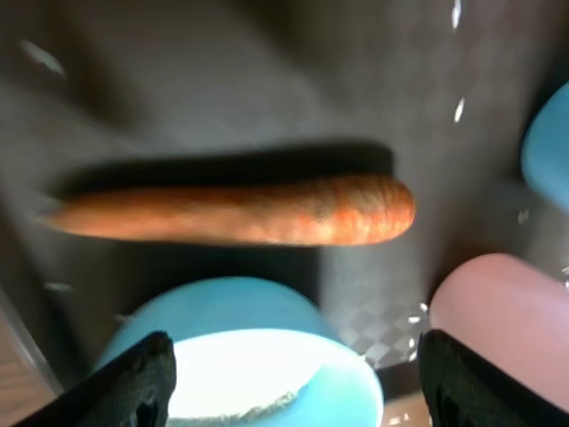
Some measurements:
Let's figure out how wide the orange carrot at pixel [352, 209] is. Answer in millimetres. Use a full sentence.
The orange carrot at pixel [352, 209] is approximately 19 mm in width.
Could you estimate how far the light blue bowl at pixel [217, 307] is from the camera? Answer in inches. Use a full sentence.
The range from the camera to the light blue bowl at pixel [217, 307] is 5.1 in.
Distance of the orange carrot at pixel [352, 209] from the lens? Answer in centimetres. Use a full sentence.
The camera sees the orange carrot at pixel [352, 209] at a depth of 13.3 cm.
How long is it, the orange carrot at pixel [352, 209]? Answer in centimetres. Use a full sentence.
The length of the orange carrot at pixel [352, 209] is about 12.1 cm.
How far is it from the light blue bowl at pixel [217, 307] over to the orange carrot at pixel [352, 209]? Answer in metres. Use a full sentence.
The direct distance between the light blue bowl at pixel [217, 307] and the orange carrot at pixel [352, 209] works out to 0.057 m.
